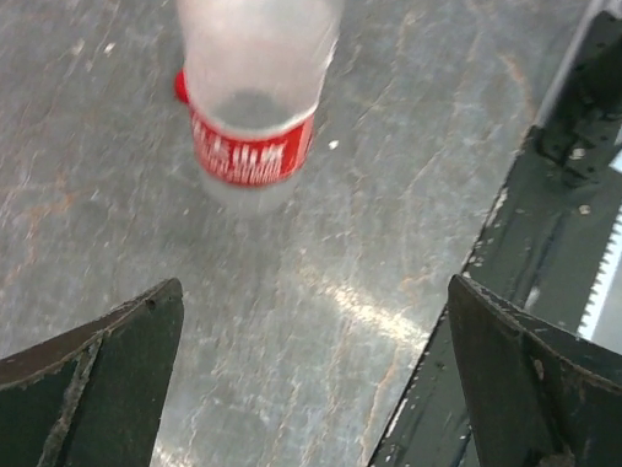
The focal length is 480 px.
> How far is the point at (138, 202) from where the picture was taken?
37.3 centimetres
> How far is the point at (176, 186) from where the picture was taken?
38.1 centimetres
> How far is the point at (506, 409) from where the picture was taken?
10.4 centimetres
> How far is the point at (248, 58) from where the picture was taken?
17.7 centimetres
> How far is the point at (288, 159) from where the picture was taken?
23.8 centimetres
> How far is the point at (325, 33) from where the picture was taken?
17.6 centimetres
